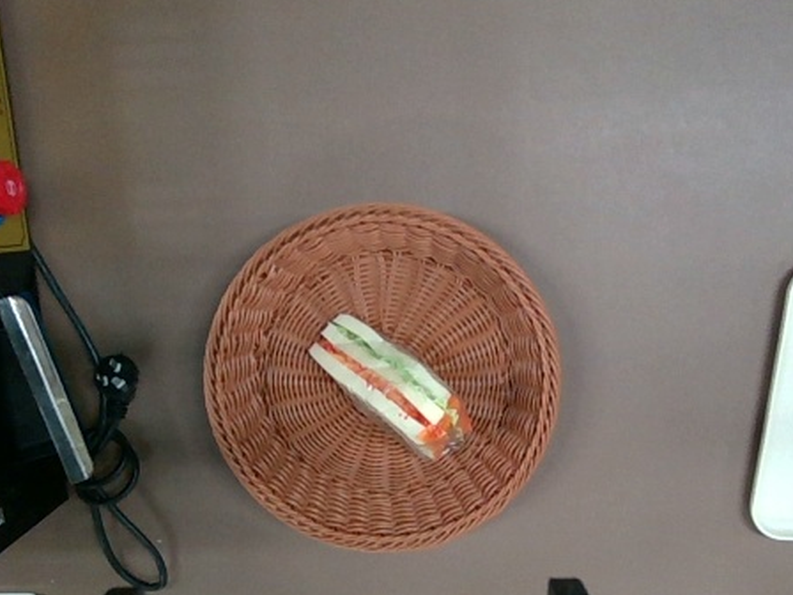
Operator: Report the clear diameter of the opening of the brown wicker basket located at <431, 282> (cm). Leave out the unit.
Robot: 28
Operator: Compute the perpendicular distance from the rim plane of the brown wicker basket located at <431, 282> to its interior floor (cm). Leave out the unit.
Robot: 4
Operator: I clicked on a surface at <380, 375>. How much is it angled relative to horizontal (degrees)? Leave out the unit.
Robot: 53
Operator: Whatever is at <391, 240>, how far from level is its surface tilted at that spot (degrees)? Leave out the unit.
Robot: 49
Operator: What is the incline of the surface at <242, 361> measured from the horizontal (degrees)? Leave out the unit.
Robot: 50
